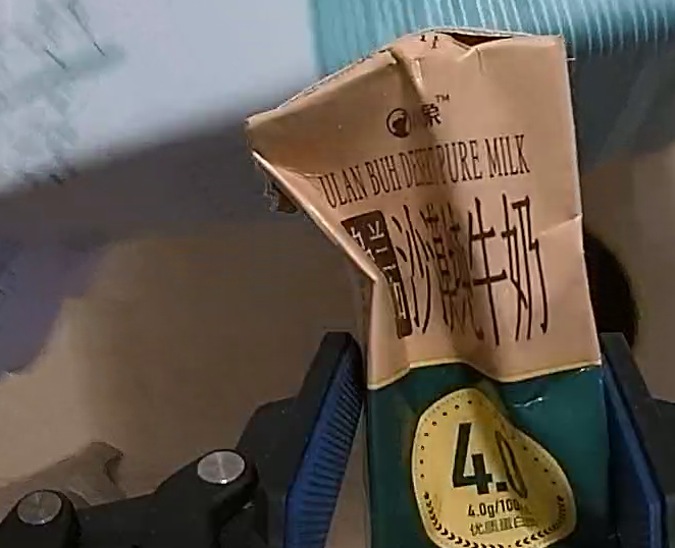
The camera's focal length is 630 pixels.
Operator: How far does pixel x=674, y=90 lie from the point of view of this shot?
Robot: 22.0 cm
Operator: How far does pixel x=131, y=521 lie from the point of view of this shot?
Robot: 8.0 cm
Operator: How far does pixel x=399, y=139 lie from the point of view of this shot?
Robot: 9.1 cm
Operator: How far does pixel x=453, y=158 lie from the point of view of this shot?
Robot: 8.8 cm
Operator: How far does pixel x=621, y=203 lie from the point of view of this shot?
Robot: 77.7 cm
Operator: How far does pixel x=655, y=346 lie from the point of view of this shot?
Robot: 75.0 cm
